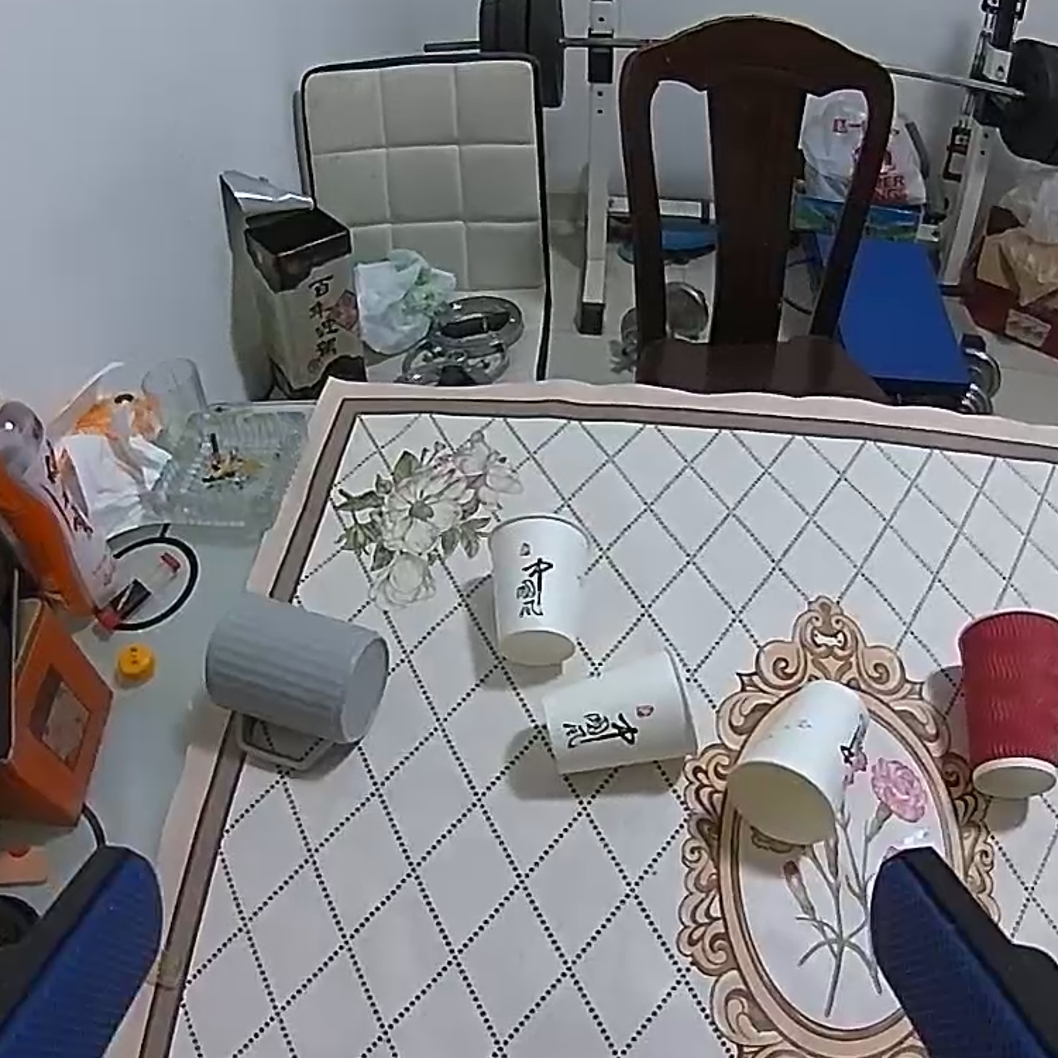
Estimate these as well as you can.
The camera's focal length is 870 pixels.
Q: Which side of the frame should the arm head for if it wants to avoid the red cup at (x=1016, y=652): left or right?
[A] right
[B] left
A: B
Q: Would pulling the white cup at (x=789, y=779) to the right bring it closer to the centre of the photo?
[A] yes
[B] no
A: B
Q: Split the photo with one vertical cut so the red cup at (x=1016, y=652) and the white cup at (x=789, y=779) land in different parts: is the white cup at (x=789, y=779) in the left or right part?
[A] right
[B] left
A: B
